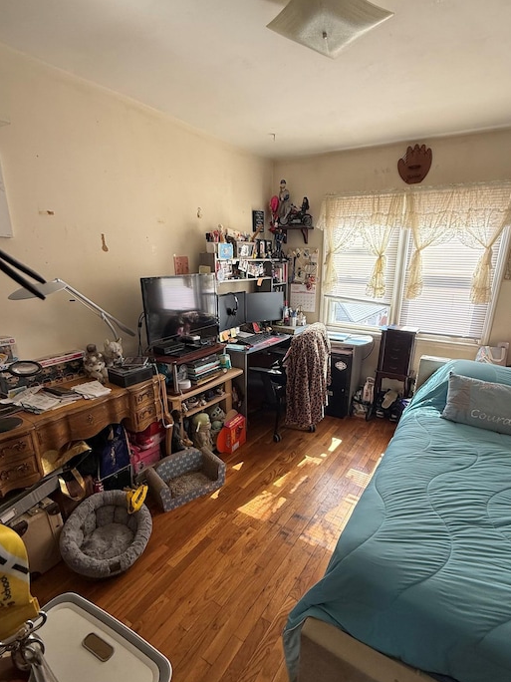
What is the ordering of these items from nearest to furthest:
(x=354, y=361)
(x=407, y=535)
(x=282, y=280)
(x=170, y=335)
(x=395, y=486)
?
(x=407, y=535), (x=395, y=486), (x=170, y=335), (x=354, y=361), (x=282, y=280)

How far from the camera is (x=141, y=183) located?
2524mm

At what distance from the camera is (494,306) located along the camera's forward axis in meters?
2.89

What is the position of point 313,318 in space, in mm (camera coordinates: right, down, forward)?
(662, -238, 3897)

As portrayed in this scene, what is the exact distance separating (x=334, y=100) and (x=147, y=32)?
1.20m

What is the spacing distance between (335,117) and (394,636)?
2988mm

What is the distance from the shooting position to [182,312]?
2.62 m

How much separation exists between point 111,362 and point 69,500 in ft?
2.76

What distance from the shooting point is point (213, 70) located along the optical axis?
197 cm

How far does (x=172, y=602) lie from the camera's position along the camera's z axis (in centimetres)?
154

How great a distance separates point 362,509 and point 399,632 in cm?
47

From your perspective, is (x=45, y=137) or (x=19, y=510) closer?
(x=19, y=510)

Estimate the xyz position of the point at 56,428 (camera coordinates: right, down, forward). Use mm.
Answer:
(-989, 442, 1728)

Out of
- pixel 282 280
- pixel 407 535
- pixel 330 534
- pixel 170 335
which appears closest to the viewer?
pixel 407 535

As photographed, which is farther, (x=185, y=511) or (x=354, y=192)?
(x=354, y=192)

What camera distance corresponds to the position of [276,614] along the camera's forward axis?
1.47 metres

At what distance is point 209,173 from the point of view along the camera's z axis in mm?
3055

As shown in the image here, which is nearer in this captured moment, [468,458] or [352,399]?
[468,458]

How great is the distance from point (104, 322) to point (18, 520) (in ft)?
4.09

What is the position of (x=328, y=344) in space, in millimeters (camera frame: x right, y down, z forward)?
(617, 40, 2873)

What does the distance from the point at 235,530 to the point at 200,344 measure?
1331 millimetres

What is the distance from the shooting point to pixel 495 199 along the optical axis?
2.78 m

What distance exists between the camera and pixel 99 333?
2368mm
